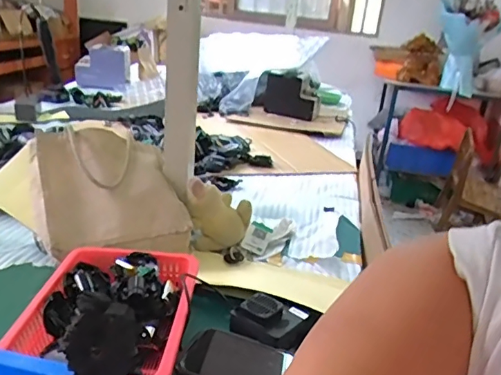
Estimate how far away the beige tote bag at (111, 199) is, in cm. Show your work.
Endpoints: (33, 208), (187, 209)
Physical size ≈ 22.7 cm
Apparent size = √((187 - 33)² + (209 - 208)²) = 154 px
Focal length ≈ 500 px
Depth = focal length × physical size / apparent size = 500 × 22.7 / 154 = 73.7 cm
